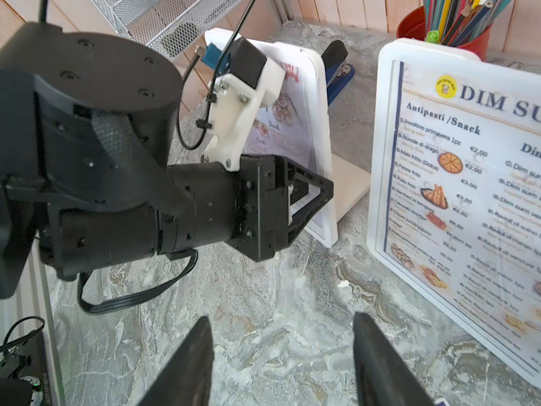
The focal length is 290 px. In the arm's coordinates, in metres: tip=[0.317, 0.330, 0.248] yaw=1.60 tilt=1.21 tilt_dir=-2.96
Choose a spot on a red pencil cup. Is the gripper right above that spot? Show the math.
Red pencil cup: pixel (446, 28)
Going straight down, the gripper lands at: (384, 402)
Error right in the image ≈ 0.149 m
Error up in the image ≈ 0.306 m
Image right, in the arm's axes = (cos(yaw), sin(yaw)) = (cos(1.60), sin(1.60)) = (-0.029, 1.000)
Image up, in the arm's axes = (-sin(yaw), cos(yaw)) = (-1.000, -0.029)
Move = error right × image right + error up × image up = 0.149 × (-0.029, 1.000) + 0.306 × (-1.000, -0.029) = (-0.310, 0.140) m
Target = tip + move = (0.317, 0.330) + (-0.310, 0.140) = (0.007, 0.470) m
Distance to move = √((-0.310)² + 0.140²) = 0.340 m
Lined up (within 0.02 m)? 0.340 ≥ 0.02, so no
